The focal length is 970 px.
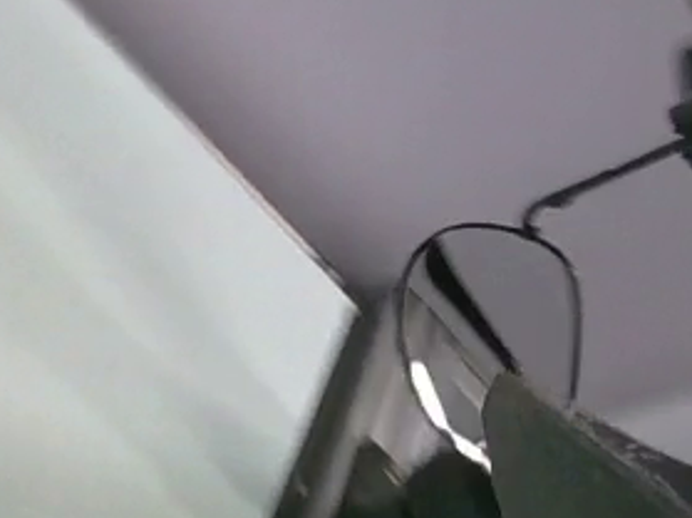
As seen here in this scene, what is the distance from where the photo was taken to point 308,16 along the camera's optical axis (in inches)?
33.40

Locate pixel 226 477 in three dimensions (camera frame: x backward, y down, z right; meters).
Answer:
(-0.695, 0.157, -0.087)

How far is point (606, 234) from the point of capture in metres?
0.902

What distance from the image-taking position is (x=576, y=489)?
0.115m

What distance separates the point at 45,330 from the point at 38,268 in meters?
0.048

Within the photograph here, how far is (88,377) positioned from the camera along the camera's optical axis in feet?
2.089

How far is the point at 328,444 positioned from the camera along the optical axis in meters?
0.799

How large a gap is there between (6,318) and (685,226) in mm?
583

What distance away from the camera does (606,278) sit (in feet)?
3.048

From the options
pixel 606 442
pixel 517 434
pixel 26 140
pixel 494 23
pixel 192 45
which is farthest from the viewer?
pixel 192 45

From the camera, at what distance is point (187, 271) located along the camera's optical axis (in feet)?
2.503

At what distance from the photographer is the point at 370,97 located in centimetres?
87.9

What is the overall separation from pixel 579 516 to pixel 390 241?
84.5cm

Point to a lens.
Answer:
(497, 308)

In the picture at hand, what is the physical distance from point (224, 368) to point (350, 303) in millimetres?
203

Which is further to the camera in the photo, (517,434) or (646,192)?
(646,192)

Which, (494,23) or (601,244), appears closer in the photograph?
(494,23)

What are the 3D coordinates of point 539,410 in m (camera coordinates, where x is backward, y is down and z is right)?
(-0.129, 0.019, 0.024)
